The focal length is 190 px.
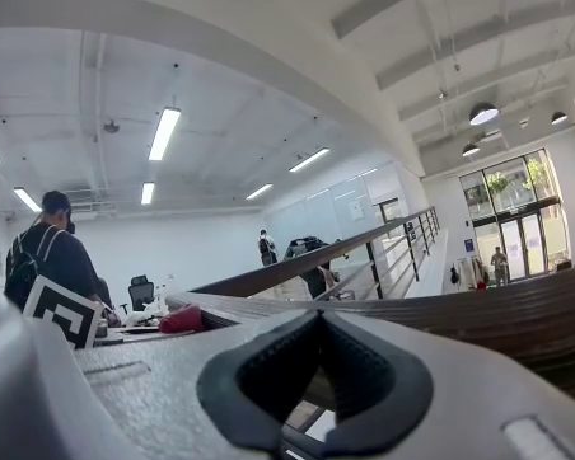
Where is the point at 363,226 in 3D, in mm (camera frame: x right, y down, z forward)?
(1901, -68, 4578)

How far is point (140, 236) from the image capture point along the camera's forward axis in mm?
4579

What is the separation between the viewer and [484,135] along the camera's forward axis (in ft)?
10.602

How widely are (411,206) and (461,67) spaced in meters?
3.232

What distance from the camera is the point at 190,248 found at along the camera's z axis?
533.7 cm

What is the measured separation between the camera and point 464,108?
3.208 meters

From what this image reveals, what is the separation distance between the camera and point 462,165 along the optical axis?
13.991 ft

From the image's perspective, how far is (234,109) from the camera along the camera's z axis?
3.145 m

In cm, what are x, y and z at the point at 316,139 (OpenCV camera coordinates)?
(70.4, -238.9, 466.2)

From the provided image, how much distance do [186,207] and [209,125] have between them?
8.511ft

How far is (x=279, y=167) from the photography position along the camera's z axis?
582.5 cm

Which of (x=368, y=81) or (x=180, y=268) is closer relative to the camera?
(x=368, y=81)

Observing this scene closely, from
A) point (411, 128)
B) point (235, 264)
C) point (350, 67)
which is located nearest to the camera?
point (350, 67)

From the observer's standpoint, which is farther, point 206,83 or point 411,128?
point 411,128

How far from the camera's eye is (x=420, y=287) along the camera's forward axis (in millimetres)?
1993

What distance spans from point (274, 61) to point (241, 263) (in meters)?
5.807

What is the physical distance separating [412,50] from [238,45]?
338.5 cm

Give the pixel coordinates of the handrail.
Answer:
(542, 301)
